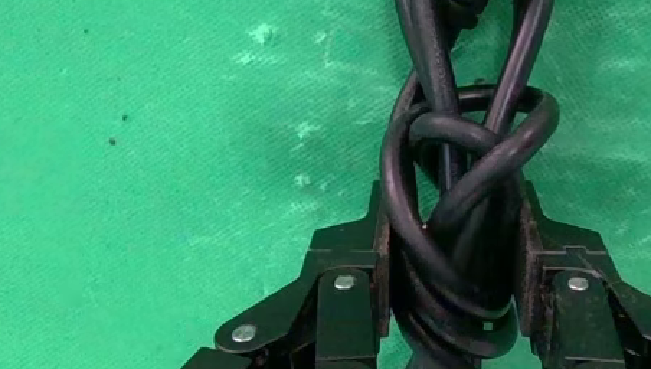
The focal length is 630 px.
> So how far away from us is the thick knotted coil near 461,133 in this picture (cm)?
about 13.3 centimetres
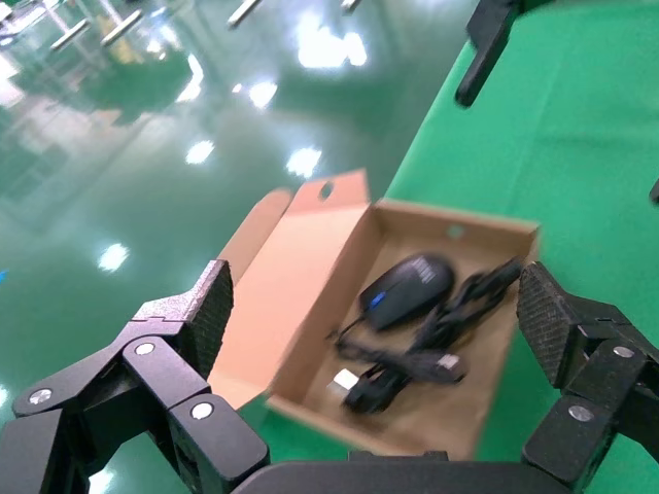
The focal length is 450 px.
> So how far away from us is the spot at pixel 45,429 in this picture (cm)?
about 8.4 centimetres
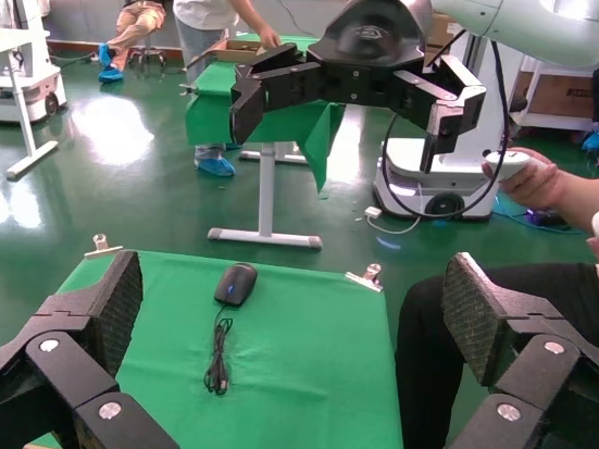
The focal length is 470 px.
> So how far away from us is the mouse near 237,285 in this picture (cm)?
about 92.8 centimetres
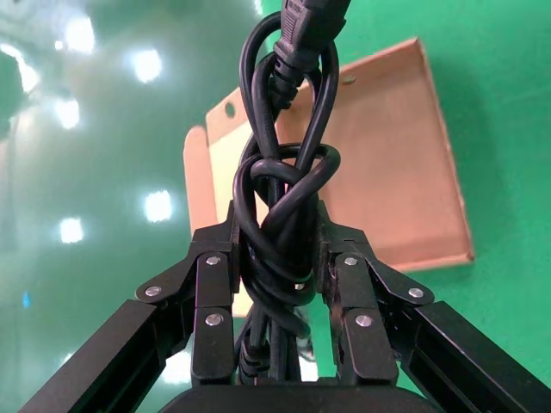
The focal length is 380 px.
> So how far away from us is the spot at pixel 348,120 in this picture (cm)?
about 33.1 centimetres
